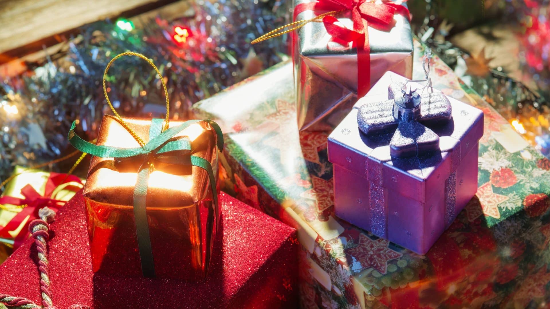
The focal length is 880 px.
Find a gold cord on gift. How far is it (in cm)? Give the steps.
Location: (113, 108)
Edge pixels: (127, 51), (144, 144)
Apparent span = √((144 − 127)² + (144 − 51)²) = 95 px
Physical span ≈ 4.1 cm
Depth = focal length × physical span / apparent span = 880 × 4.1 / 95 = 38.0 cm
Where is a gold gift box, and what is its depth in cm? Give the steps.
Location: (164, 205)
Edge pixels: (141, 119), (161, 276)
Apparent span = √((161 − 141)² + (276 − 119)²) = 158 px
Physical span ≈ 6.7 cm
Depth = focal length × physical span / apparent span = 880 × 6.7 / 158 = 37.3 cm
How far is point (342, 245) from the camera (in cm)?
38.5
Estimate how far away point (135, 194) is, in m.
0.356
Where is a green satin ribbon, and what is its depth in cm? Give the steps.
Location: (149, 155)
Edge pixels: (143, 273), (163, 120)
Apparent span = √((163 − 143)² + (273 − 120)²) = 154 px
Physical span ≈ 6.6 cm
Depth = focal length × physical span / apparent span = 880 × 6.6 / 154 = 37.7 cm
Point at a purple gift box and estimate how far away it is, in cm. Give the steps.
Location: (405, 161)
Edge pixels: (387, 238), (422, 85)
Apparent span = √((422 − 387)² + (238 − 85)²) = 157 px
Physical span ≈ 6.5 cm
Depth = focal length × physical span / apparent span = 880 × 6.5 / 157 = 36.4 cm
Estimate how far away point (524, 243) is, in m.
0.397
